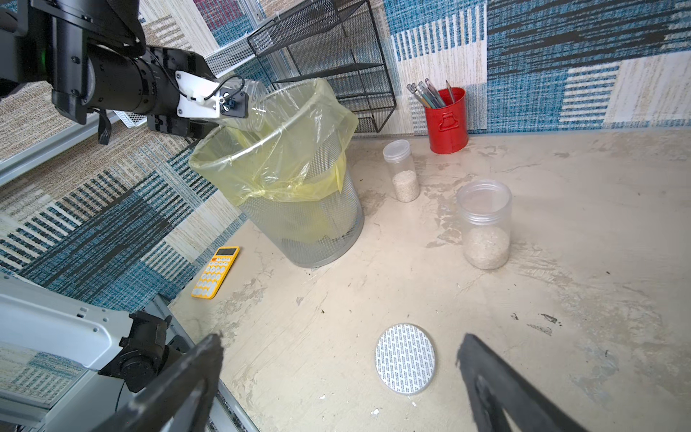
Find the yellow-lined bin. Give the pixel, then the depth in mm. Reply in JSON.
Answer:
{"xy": [329, 231], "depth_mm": 477}

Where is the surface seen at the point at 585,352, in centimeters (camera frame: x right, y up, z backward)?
(28.1, -14.9, -28.0)

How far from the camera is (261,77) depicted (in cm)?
82.7

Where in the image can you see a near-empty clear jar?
(251, 104)

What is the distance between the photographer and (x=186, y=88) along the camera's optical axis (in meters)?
0.317

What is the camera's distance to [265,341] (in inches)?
17.87

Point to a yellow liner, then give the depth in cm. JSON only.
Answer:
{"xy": [277, 149], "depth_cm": 33.9}

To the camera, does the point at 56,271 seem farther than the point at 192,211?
No

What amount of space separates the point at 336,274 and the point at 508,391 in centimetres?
43.3

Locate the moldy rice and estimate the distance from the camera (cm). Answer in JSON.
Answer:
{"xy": [486, 246], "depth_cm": 34.7}

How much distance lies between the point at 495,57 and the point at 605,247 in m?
0.409

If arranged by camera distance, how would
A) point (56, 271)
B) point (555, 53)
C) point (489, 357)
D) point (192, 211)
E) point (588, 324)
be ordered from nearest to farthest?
point (489, 357), point (588, 324), point (555, 53), point (56, 271), point (192, 211)

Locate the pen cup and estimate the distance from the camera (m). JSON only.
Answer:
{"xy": [446, 122], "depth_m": 0.561}

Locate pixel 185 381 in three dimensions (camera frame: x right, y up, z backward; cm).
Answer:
(-4.8, -4.8, -7.4)

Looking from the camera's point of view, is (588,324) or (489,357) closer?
(489,357)

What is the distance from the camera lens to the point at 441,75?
0.608 m

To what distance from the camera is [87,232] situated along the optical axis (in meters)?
0.573

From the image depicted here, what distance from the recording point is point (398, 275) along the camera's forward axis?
43.8cm

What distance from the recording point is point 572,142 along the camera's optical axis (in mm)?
484

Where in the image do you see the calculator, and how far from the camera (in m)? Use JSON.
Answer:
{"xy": [216, 271], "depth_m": 0.640}

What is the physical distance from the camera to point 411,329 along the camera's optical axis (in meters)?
0.364

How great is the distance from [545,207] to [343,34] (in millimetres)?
619

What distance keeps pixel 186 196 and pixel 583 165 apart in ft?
3.083
